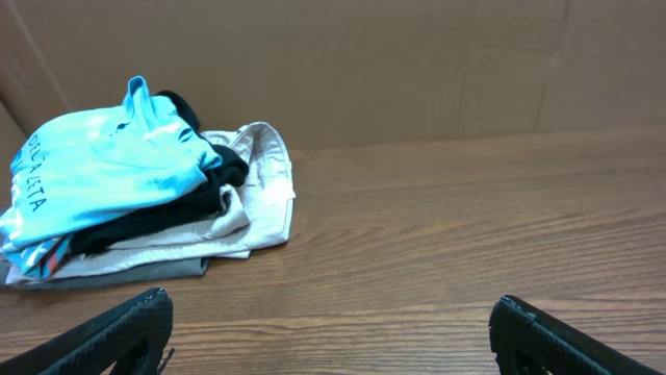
Determine the axial distance between the fingertips and the black fabric at (198, 204). In m, please. Roughly is fine.
~0.23 m
State the lateral offset of the black fabric at (198, 204) with respect to the gripper tips. In m, please. Roughly is fine.
left 0.14 m
